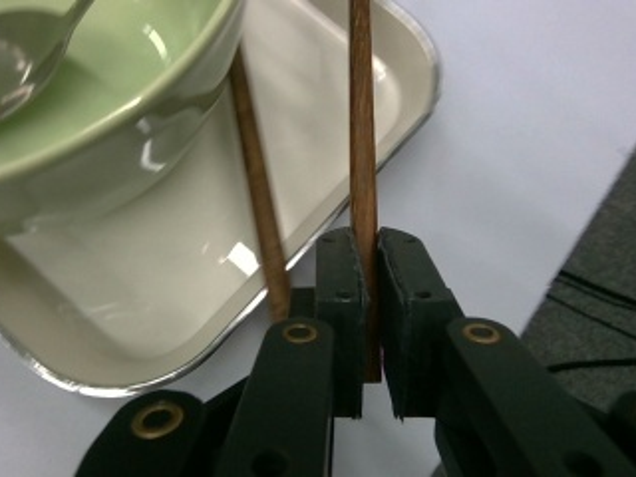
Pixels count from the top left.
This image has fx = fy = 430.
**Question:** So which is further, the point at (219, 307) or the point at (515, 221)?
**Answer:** Out of the point at (219, 307) and the point at (515, 221), the one further from the camera is the point at (515, 221).

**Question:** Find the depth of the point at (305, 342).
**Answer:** The estimated depth of the point at (305, 342) from the camera is 6.8 cm.

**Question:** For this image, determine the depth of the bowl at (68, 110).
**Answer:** By my estimate, the bowl at (68, 110) is 12.9 cm from the camera.

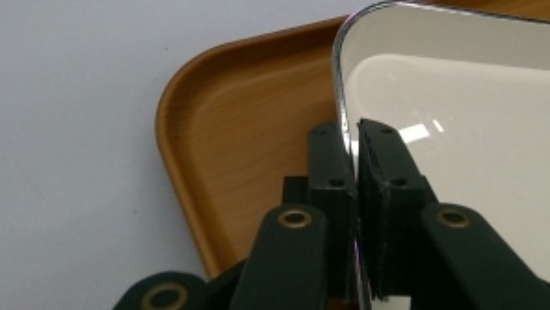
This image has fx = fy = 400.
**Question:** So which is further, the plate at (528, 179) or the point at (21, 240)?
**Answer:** Out of the plate at (528, 179) and the point at (21, 240), the one further from the camera is the plate at (528, 179).

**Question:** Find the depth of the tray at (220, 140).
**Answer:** The estimated depth of the tray at (220, 140) from the camera is 13.5 cm.

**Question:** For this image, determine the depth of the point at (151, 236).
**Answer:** By my estimate, the point at (151, 236) is 12.0 cm from the camera.

